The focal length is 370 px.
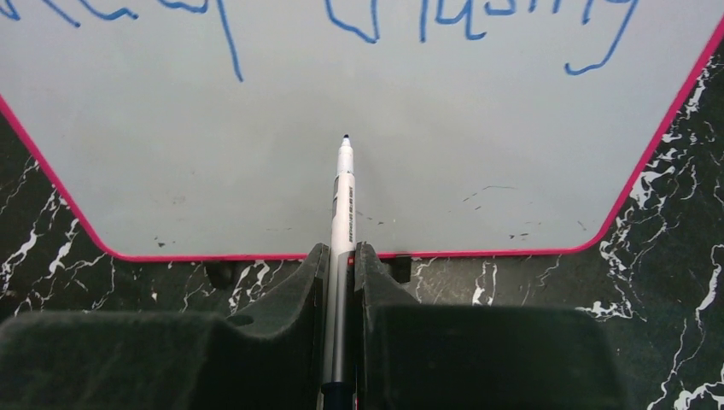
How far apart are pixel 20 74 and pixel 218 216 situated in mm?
138

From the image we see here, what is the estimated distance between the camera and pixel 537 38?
198 mm

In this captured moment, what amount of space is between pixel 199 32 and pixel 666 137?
429 millimetres

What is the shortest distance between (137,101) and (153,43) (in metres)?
0.039

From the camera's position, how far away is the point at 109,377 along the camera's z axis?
31 millimetres

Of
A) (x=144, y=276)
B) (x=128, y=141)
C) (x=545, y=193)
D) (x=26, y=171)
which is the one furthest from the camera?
(x=26, y=171)

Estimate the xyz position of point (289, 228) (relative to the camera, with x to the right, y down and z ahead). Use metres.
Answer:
(-0.057, 0.015, 0.289)

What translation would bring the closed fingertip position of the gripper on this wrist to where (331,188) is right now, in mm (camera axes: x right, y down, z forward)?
(-14, -32, 116)

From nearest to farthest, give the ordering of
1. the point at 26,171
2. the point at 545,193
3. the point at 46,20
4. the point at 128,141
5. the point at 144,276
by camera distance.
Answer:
the point at 46,20, the point at 128,141, the point at 545,193, the point at 144,276, the point at 26,171

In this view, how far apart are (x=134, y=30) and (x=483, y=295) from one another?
31.7 centimetres

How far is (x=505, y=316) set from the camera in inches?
1.35

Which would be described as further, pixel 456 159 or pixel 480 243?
pixel 480 243

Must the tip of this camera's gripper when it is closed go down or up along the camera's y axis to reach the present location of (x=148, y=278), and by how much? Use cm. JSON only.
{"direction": "down", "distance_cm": 4.5}

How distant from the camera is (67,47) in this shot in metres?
0.198

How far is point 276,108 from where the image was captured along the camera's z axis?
0.734 ft

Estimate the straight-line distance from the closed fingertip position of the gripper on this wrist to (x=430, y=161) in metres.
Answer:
0.125

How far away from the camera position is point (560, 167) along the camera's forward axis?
25.4 centimetres

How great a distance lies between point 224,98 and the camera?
0.219m

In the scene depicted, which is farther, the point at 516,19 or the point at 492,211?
the point at 492,211

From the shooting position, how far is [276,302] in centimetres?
8.8

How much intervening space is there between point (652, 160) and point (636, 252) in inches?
3.80

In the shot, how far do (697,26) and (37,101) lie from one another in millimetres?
373

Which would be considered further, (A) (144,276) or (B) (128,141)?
(A) (144,276)

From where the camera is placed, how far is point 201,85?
214 millimetres

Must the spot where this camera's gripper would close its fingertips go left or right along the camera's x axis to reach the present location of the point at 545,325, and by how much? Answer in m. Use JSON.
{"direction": "right", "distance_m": 0.025}

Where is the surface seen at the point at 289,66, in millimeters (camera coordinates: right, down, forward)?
(-42, -80, 207)

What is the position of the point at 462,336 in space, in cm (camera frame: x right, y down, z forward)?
(0.9, 1.1, 3.3)
